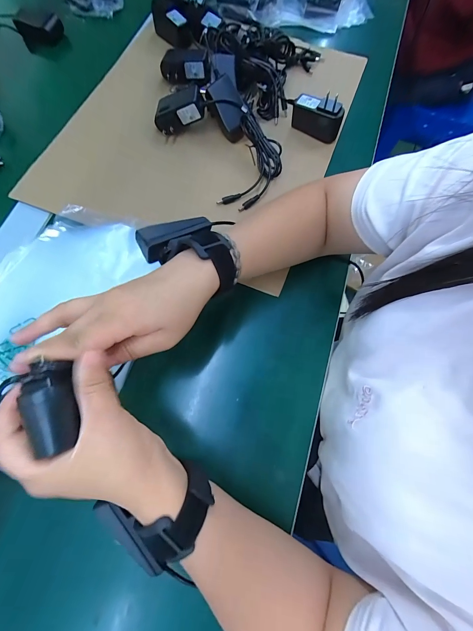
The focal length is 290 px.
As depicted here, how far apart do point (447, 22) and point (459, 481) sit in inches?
39.01

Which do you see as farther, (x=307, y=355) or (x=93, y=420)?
(x=307, y=355)

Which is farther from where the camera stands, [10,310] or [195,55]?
[195,55]

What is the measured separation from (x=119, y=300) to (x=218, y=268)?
0.281 feet

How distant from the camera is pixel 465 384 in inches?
6.93

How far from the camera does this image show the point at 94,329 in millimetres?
198

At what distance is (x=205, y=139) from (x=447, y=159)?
1.122 feet

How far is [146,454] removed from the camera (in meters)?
0.19

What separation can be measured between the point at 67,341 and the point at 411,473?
23.7 cm

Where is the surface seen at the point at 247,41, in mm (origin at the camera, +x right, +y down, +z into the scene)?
(16, -410, 432)

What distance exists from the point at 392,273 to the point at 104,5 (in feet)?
2.33

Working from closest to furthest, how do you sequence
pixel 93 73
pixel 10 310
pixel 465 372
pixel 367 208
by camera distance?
pixel 465 372
pixel 367 208
pixel 10 310
pixel 93 73

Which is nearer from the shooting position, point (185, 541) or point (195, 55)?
point (185, 541)

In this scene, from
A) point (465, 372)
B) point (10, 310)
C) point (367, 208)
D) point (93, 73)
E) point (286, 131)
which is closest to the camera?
point (465, 372)

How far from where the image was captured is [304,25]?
538mm

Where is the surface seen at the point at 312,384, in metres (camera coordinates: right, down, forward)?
(0.088, 0.080, 0.334)

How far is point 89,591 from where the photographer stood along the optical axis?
0.45 metres

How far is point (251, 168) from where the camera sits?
428 millimetres

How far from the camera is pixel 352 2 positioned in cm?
55.0

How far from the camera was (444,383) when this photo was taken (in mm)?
187

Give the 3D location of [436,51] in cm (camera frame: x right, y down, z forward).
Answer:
(50.4, -66.8, 72.7)

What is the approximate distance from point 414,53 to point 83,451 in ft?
3.57

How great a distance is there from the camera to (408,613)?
0.534ft
